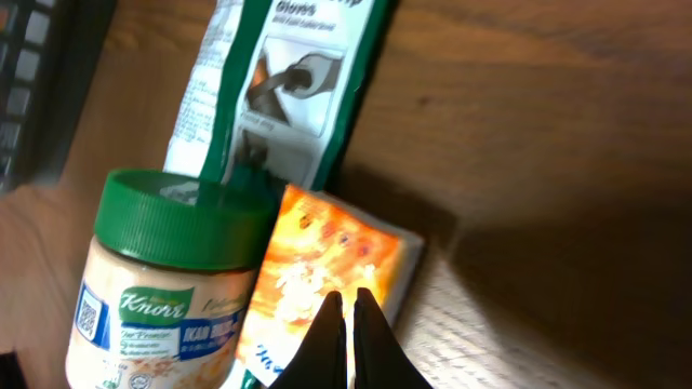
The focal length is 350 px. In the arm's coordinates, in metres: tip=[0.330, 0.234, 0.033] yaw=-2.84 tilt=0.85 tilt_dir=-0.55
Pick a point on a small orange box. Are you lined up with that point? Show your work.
Small orange box: at (325, 275)
Where the gripper would land, going straight down: (412, 304)
Gap right in the picture ≈ -0.018 m
Gap up in the picture ≈ 0.011 m
Picture right, in the arm's axes = (cos(yaw), sin(yaw)) = (cos(-2.84), sin(-2.84)) = (-0.955, -0.297)
Picture up, in the arm's axes = (-sin(yaw), cos(yaw)) = (0.297, -0.955)
Move = gap right × picture right + gap up × picture up = -0.018 × (-0.955, -0.297) + 0.011 × (0.297, -0.955) = (0.020, -0.005) m
Target = tip + move = (0.330, 0.234) + (0.020, -0.005) = (0.350, 0.229) m
Length of the move = √(0.020² + (-0.005)²) = 0.021 m
Lined up (within 0.02 m)? 0.021 ≥ 0.02, so no
